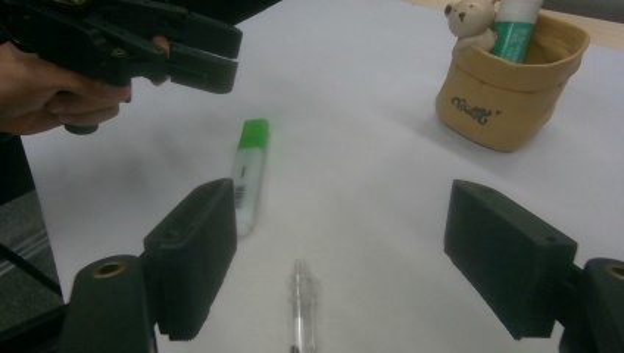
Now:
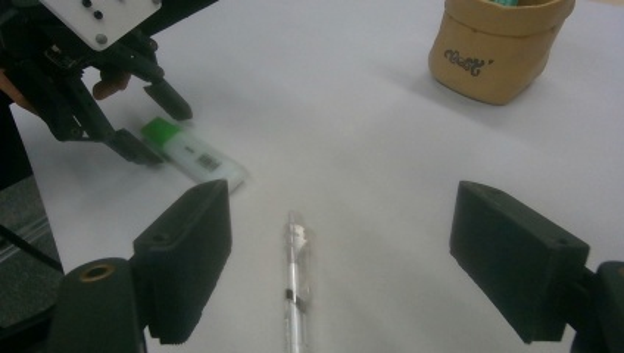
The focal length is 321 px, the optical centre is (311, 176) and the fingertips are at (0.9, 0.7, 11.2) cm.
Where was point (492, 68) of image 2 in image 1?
[499, 118]
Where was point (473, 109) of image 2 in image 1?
[479, 155]
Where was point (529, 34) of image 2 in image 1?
[535, 90]
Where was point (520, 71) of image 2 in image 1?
[526, 122]
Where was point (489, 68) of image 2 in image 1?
[496, 118]
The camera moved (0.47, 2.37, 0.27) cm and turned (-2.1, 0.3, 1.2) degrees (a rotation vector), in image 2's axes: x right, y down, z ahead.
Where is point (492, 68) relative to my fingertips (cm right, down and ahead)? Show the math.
In image 1: (499, 118)
Lens distortion: small
Corrected for the turn = (499, 118) rotated by (2.1, -0.3, -1.2) degrees = (497, 102)
Parallax in y = 102 - 68 = 34 px
Pixels from centre = 102 - 176 = -74 px
Depth = (focal length × move down - pixels from centre × move ahead) / parallax = (321 × 2.37 - (-74) × 0.27) / 34 = (760.77 - (-19.98)) / 34 = 780.75 / 34 = 23.0 cm
Right of the camera = (x - centre x) × depth / focal length = (492 - 311) × 23.0 / 321 = 13.0 cm
Down from the camera = (y - centre y) × depth / focal length = (68 - 176) × 23.0 / 321 = -7.7 cm
Offset = (right, down, depth) - fingertips = (13.0, -7.7, 23.0) - (0.9, 0.7, 11.2) = (12.1, -8.4, 11.8) cm
Is that point where the fingertips would close? no
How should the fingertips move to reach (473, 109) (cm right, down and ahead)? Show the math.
In image 1: (479, 155)
Lens distortion: small
Corrected for the turn = (479, 155) rotated by (2.1, -0.3, -1.2) degrees = (477, 140)
Parallax in y = 140 - 109 = 31 px
Pixels from centre = 140 - 176 = -36 px
Depth = (focal length × move down - pixels from centre × move ahead) / parallax = (321 × 2.37 - (-36) × 0.27) / 31 = (760.77 - (-9.72)) / 31 = 770.49 / 31 = 24.9 cm
Right of the camera = (x - centre x) × depth / focal length = (473 - 311) × 24.9 / 321 = 12.6 cm
Down from the camera = (y - centre y) × depth / focal length = (109 - 176) × 24.9 / 321 = -5.2 cm
Offset = (right, down, depth) - fingertips = (12.6, -5.2, 24.9) - (0.9, 0.7, 11.2) = (11.7, -5.9, 13.7) cm
Is that point where the fingertips would close? no
